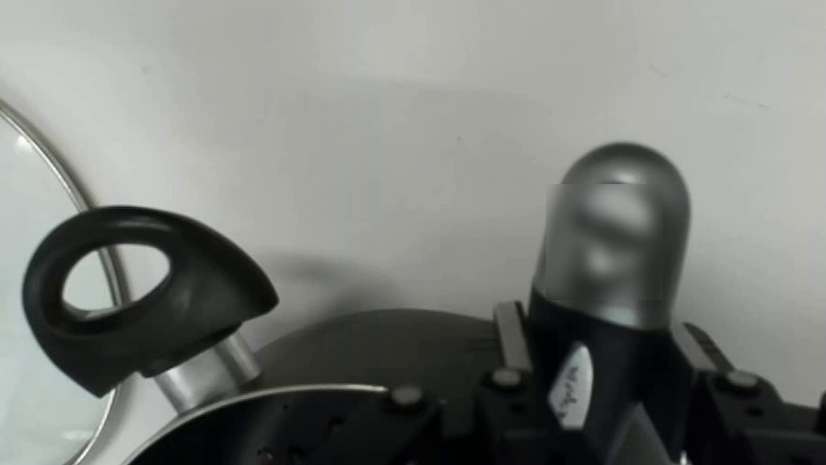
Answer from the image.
Width across the pot side handle, please. Tell me briefly.
Answer:
About 7 centimetres across.
